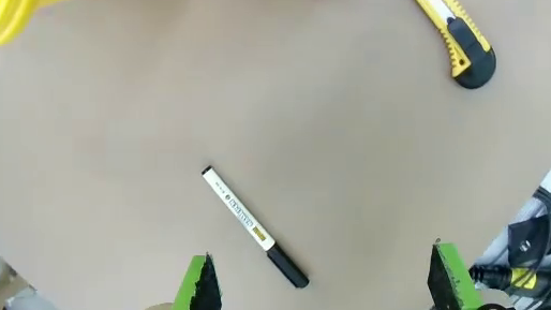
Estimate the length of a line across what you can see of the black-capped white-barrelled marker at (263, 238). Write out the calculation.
Real size ~ 13.9 cm
Endpoints: (203, 169), (305, 287)
Size in the image = sqrt((305 - 203)**2 + (287 - 169)**2) = 156 px
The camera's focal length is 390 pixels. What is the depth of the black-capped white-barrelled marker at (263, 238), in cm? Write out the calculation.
Distance = focal length * real size / size in the image = 390 * 13.9 / 156 = 34.8 cm
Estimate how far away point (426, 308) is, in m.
0.340
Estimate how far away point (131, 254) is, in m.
0.362
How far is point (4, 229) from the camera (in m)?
0.387
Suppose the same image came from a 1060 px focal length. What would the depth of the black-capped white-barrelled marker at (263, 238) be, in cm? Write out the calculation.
Distance = focal length * real size / size in the image = 1060 * 13.9 / 156 = 94.4 cm
